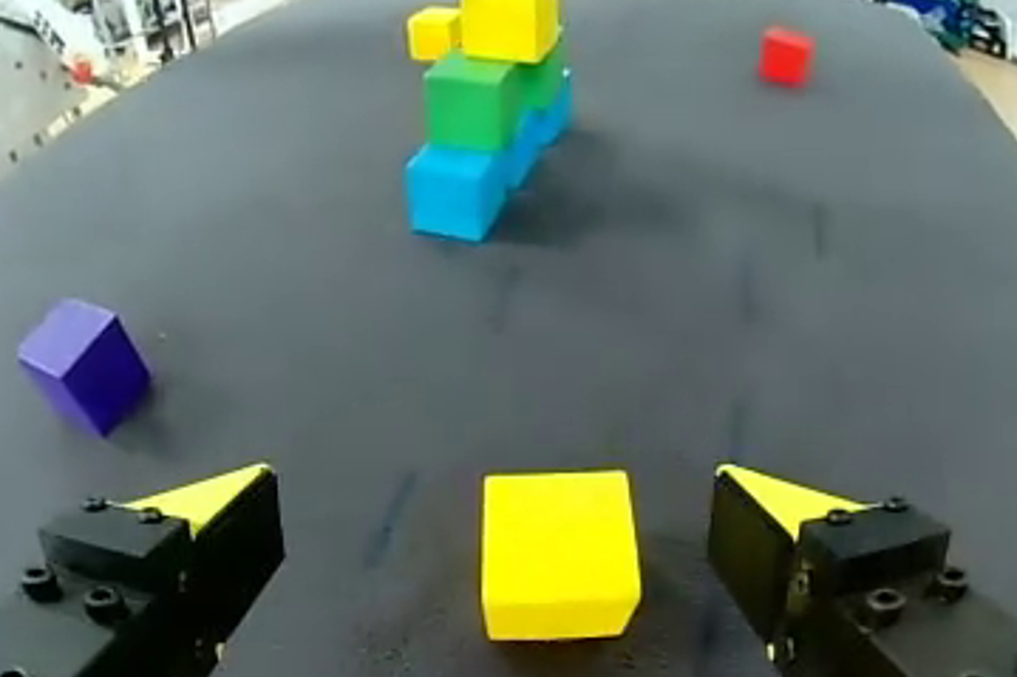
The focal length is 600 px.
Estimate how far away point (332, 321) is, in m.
0.197
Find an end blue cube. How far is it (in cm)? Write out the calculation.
Pixel: (457, 188)
Edges: (450, 237), (460, 152)
Apparent size = √((460 - 450)² + (237 - 152)²) = 86 px
True size ≈ 3.3 cm
Depth = focal length × true size / apparent size = 600 × 3.3 / 86 = 23.0 cm
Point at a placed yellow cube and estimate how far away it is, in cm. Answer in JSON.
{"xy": [432, 29], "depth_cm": 37.1}
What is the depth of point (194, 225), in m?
0.245
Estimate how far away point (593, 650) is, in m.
0.114
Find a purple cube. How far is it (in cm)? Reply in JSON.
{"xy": [80, 355], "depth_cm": 14.3}
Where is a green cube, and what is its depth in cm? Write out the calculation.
Pixel: (471, 94)
Edges: (467, 147), (478, 60)
Apparent size = √((478 - 467)² + (147 - 60)²) = 88 px
True size ≈ 3.3 cm
Depth = focal length × true size / apparent size = 600 × 3.3 / 88 = 22.5 cm
